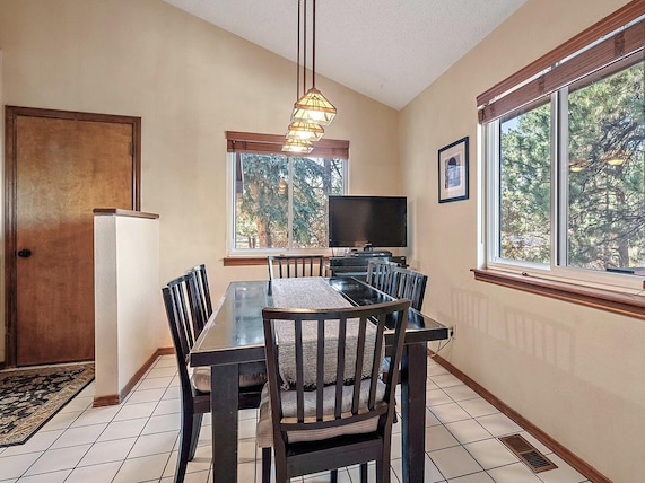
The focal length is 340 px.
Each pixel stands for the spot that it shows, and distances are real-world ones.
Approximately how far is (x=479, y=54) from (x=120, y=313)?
320 cm

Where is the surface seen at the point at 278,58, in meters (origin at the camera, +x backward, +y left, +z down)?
(-3.51, 0.46, -1.93)

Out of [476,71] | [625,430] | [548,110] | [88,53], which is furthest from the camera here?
[88,53]

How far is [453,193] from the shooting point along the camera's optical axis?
2774 mm

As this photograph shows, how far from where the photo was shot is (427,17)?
2.30 metres

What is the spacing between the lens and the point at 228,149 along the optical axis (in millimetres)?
3441

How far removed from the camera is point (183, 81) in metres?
3.31

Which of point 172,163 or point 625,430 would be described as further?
point 172,163

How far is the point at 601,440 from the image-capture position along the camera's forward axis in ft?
5.22

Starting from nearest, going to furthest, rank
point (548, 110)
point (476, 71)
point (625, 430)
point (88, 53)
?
point (625, 430) < point (548, 110) < point (476, 71) < point (88, 53)

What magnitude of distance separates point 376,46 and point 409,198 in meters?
1.51

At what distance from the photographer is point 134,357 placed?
2.76m

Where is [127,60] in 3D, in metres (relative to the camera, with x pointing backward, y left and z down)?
(-3.18, 1.83, -1.70)

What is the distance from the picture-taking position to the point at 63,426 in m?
2.19

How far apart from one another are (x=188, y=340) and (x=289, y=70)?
2.94 meters

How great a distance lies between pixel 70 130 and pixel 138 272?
59.3 inches

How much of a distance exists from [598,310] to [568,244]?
0.44 metres

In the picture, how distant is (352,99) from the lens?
371cm

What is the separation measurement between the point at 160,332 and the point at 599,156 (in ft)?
12.1

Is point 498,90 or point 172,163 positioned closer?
point 498,90

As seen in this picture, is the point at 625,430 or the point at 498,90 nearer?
the point at 625,430

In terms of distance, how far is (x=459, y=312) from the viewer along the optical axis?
277cm

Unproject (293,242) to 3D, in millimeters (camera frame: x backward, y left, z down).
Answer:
(-3708, 316, 3)
